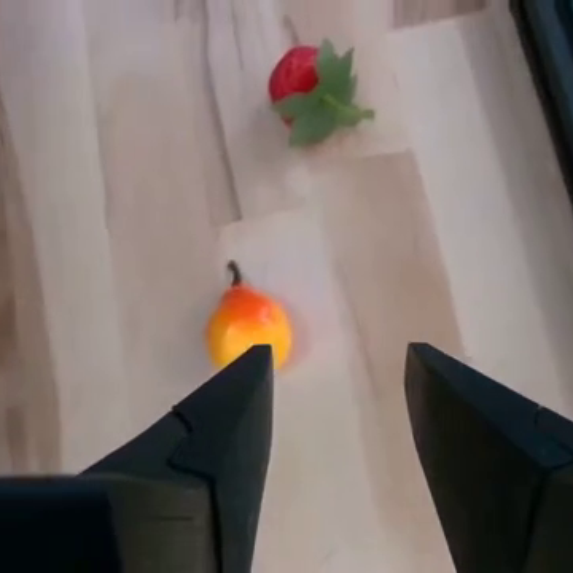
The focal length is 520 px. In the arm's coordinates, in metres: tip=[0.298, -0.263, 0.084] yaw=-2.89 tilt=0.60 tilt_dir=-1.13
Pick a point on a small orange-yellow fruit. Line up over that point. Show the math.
Small orange-yellow fruit: pixel (249, 325)
Where the gripper would land: (360, 387)
Offset right in the picture ~ -0.038 m
Offset up in the picture ~ 0.021 m
Picture right, in the arm's axes = (cos(yaw), sin(yaw)) = (cos(-2.89), sin(-2.89)) = (-0.969, -0.249)
Picture up, in the arm's axes = (-sin(yaw), cos(yaw)) = (0.249, -0.969)
Move = offset right * picture right + offset up * picture up = -0.038 * (-0.969, -0.249) + 0.021 * (0.249, -0.969) = (0.042, -0.011) m
New position = tip + move = (0.298, -0.263) + (0.042, -0.011) = (0.340, -0.274) m
Distance to move = sqrt(0.042**2 + (-0.011)**2) = 0.043 m
Lined up to begin with (within 0.02 m)? 0.043 >= 0.02, so no
